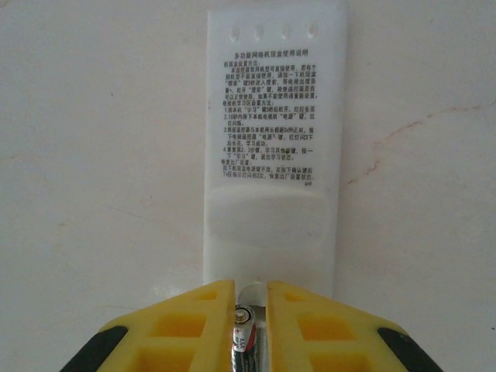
* **the battery @ <244, 335> sideways distance from gripper (millimeters; count right as positive):** -2
* **the battery @ <244, 335> vertical displacement from TCP boresight, wrist camera (millimeters; positive means up):** -15
* **sideways alignment to the remote control @ <273, 147> (millimeters; positive means right):** 7
